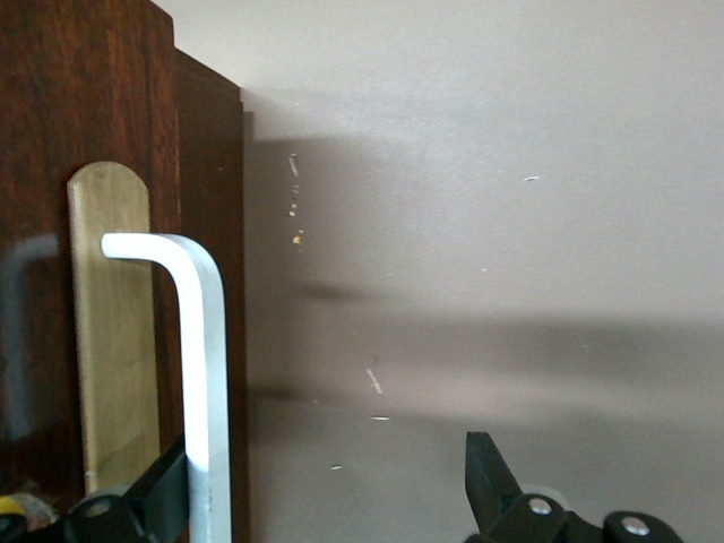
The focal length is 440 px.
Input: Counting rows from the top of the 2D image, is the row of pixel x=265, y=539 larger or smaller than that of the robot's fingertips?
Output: larger
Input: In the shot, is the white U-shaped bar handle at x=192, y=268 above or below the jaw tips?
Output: above
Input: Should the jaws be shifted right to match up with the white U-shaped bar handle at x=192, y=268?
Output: no
